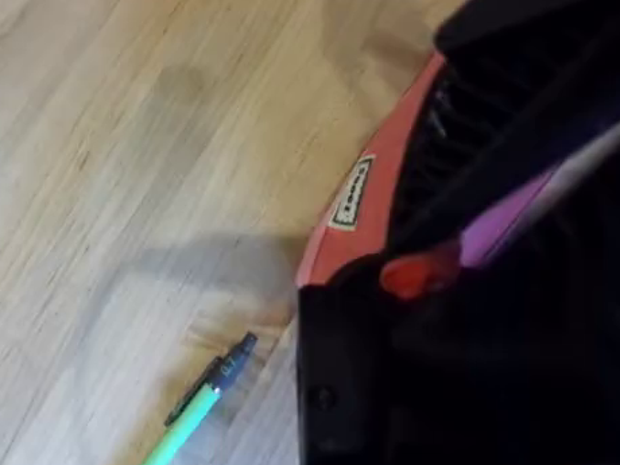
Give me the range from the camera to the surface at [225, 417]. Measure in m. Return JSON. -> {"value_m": 0.254}
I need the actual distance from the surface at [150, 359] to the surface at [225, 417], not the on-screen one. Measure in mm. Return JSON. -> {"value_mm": 50}
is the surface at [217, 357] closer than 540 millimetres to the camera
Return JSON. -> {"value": true}
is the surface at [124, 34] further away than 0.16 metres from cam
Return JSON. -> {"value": true}
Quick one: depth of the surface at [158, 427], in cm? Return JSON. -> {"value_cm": 25.2}
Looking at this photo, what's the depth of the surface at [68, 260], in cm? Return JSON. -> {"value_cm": 26.4}
